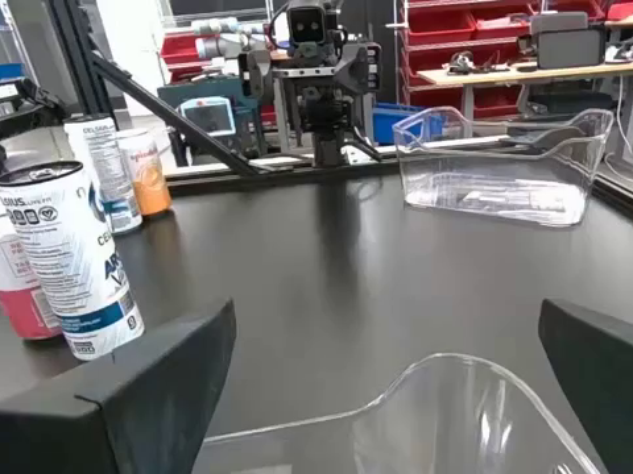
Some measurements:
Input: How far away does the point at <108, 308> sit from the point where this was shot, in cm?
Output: 36
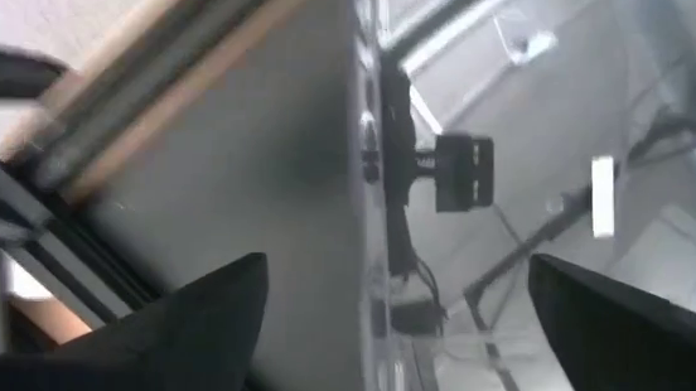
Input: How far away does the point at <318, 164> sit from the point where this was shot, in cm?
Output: 17
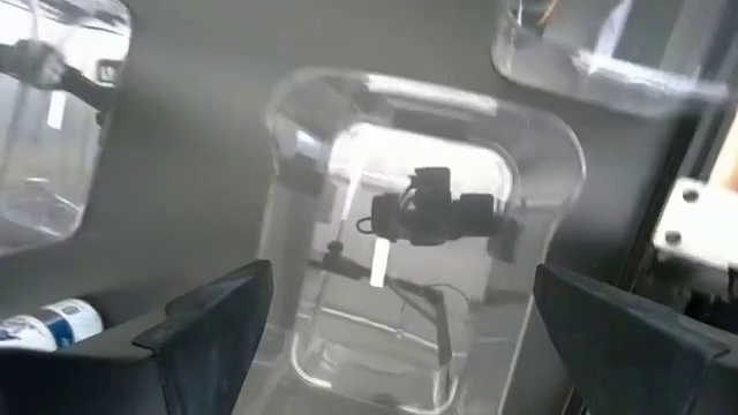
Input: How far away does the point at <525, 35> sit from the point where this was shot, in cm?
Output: 29
